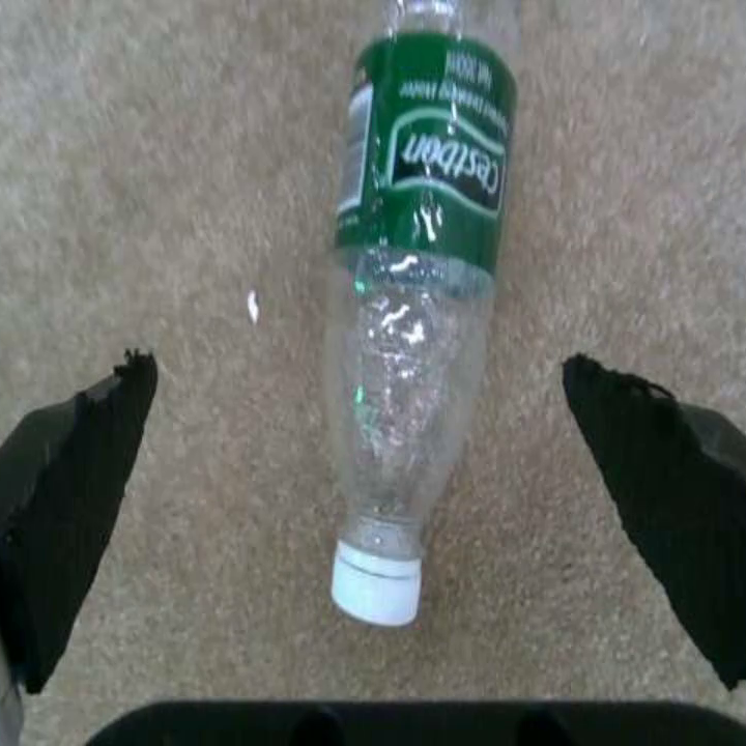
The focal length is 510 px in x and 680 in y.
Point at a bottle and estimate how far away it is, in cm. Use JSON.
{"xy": [411, 300], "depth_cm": 17.7}
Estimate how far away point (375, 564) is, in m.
0.179
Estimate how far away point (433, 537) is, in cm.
20.8
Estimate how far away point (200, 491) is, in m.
0.220
